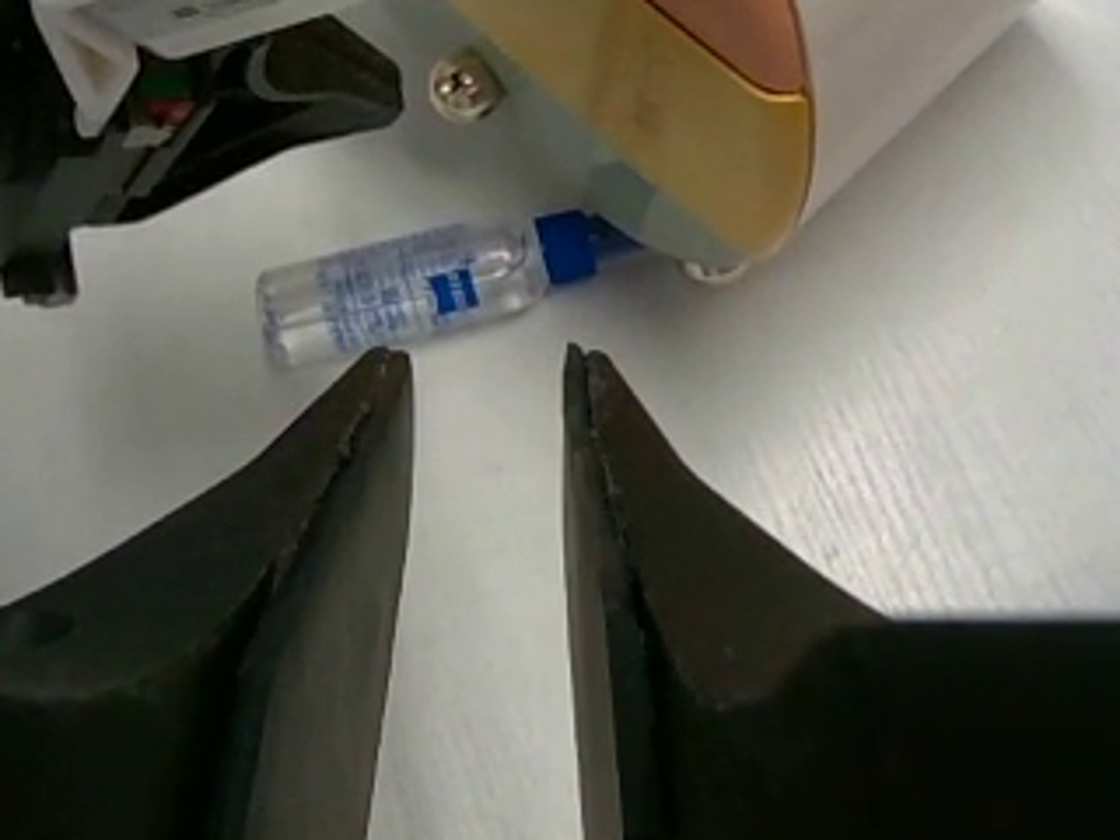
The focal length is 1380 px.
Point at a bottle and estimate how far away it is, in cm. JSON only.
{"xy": [421, 285], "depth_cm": 43.3}
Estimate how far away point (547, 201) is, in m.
0.465
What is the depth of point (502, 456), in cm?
43.2
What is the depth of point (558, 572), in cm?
41.6
